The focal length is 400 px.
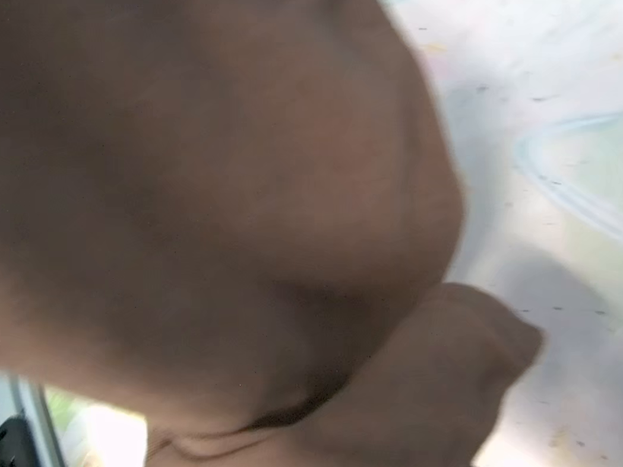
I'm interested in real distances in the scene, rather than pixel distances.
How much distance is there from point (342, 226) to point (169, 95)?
7.5 centimetres

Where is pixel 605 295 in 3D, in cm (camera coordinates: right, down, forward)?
(17.7, 3.6, 24.5)

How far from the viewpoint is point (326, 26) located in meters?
0.140

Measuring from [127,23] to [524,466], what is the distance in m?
0.265

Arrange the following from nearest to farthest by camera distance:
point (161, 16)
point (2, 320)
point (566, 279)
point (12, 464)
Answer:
point (2, 320) → point (161, 16) → point (566, 279) → point (12, 464)

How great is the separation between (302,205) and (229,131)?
0.036 meters

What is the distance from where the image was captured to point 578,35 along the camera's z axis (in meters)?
0.332

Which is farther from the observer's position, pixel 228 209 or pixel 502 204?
pixel 502 204

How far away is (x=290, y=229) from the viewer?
14.4 cm

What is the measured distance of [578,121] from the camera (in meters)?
0.300

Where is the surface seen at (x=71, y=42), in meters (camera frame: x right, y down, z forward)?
(-0.054, -0.040, 0.091)

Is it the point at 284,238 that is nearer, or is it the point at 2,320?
the point at 2,320

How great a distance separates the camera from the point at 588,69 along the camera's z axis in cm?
31.6

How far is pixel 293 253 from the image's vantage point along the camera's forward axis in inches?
5.80

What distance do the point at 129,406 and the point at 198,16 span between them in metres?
0.103

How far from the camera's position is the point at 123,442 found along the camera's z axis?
300 millimetres

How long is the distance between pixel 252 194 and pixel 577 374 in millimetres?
219

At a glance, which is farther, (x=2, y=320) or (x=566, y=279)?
(x=566, y=279)

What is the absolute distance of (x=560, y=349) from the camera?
240mm

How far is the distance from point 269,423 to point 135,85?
0.110 m

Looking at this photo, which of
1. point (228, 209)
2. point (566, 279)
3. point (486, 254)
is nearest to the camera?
point (228, 209)

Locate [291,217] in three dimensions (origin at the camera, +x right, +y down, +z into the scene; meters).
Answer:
(-0.007, -0.005, 0.143)

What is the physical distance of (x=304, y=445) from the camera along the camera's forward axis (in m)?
0.133
